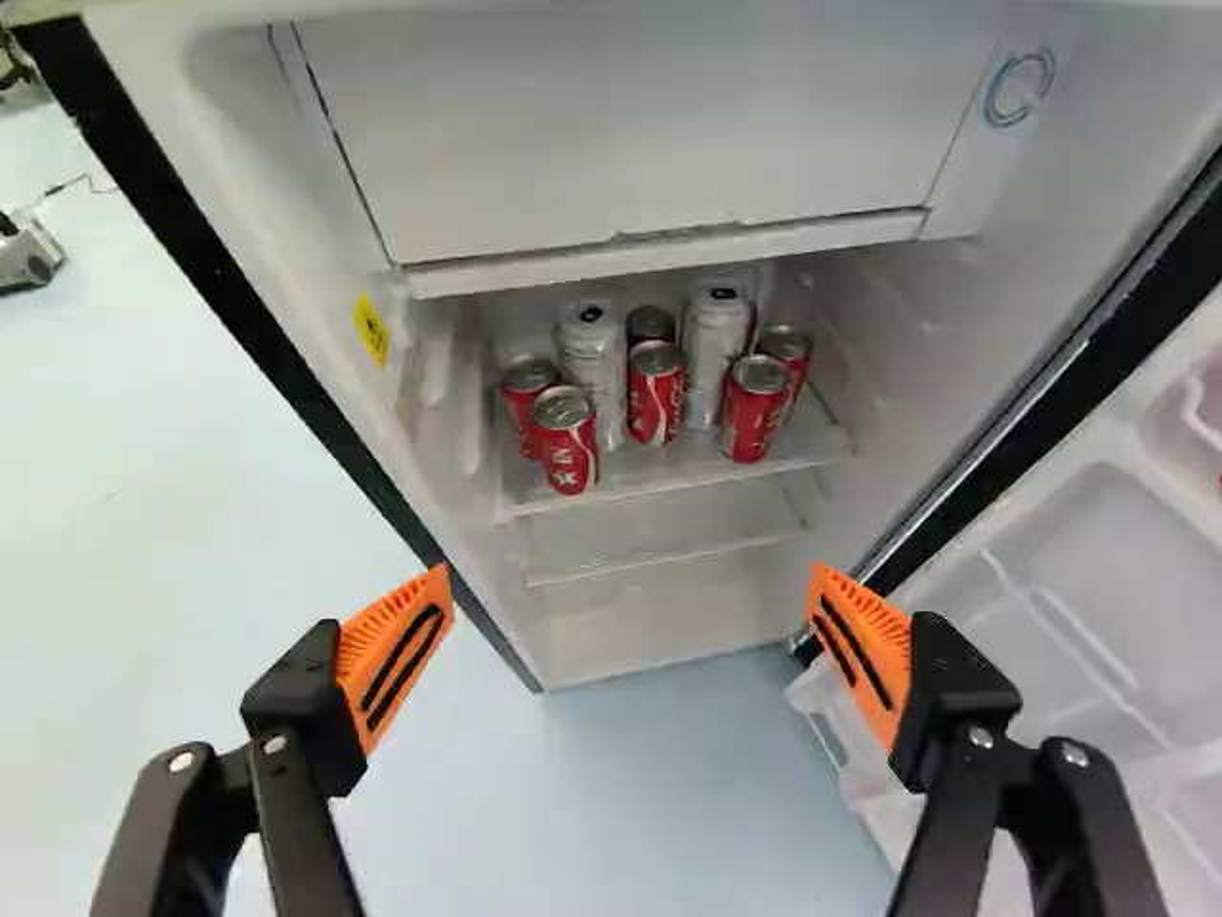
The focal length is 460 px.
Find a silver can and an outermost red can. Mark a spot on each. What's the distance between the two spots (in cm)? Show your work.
Silver can: at (592, 352), depth ~ 39.5 cm
Outermost red can: at (566, 447), depth ~ 40.5 cm
Difference in the image plane ~ 8.6 cm
Depth difference = 40.5 - 39.5 = 1.0 cm
Total distance = sqrt(difference in the image plane**2 + depth difference**2) = sqrt(8.6**2 + 1.0**2) = 8.7 cm
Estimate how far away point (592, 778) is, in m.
0.644
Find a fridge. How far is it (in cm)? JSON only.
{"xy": [965, 190], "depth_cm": 28.7}
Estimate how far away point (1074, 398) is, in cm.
27.8
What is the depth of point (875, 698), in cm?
13.2
